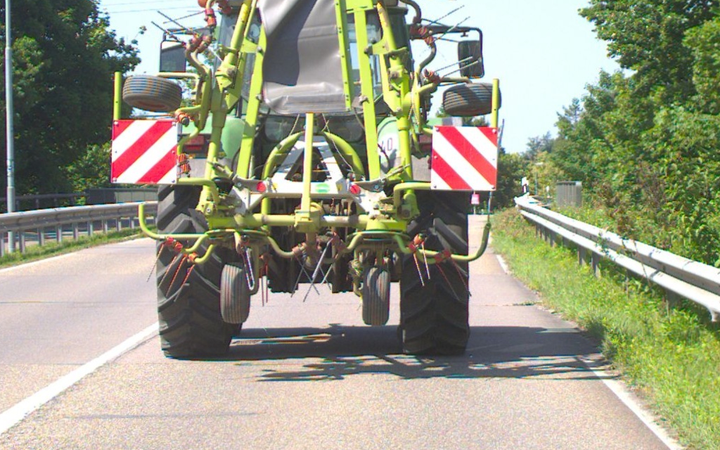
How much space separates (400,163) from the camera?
52.4ft

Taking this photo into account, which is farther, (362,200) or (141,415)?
(362,200)

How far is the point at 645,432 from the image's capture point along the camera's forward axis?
43.5 ft

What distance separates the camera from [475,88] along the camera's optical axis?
1599 cm

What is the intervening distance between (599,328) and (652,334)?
8.51ft

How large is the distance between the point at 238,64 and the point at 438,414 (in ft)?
9.92

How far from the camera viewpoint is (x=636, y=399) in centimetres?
1503

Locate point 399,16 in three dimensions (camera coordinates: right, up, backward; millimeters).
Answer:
(260, 1374, -15970)

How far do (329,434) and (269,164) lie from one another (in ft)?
11.9

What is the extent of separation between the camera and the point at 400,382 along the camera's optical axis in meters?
16.3

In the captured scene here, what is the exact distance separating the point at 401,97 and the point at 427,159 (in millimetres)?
449

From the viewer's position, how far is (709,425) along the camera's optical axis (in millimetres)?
12697

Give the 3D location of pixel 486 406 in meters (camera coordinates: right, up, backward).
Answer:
(0.76, -1.09, -14.64)

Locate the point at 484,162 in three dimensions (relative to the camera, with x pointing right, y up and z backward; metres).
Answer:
(0.78, 0.39, -15.11)

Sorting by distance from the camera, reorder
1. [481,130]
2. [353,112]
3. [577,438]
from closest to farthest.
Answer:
[577,438] < [353,112] < [481,130]

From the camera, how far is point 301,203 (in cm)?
1588

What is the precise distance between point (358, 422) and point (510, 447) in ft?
4.72

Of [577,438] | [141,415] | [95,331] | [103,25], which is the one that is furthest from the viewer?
[103,25]

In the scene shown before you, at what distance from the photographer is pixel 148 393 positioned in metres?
15.6

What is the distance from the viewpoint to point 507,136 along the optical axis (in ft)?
50.2

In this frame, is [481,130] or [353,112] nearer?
[353,112]

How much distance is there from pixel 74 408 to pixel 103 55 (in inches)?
2145

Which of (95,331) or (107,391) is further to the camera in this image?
(95,331)
